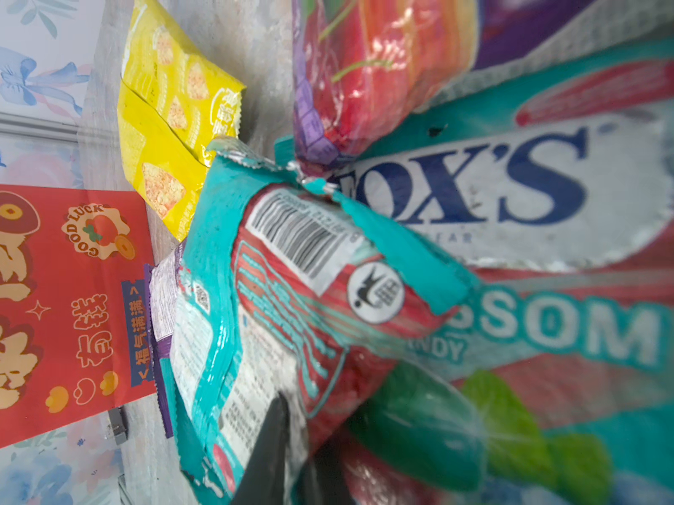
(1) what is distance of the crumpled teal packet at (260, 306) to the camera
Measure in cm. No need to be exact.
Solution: around 9 cm
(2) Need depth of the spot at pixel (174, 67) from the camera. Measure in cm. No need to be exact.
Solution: around 16 cm
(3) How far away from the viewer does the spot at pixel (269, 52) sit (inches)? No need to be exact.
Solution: around 6 in
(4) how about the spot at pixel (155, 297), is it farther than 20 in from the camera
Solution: no
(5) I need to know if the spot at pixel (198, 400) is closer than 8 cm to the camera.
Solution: no
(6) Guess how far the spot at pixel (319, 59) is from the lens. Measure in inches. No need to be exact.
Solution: around 3 in
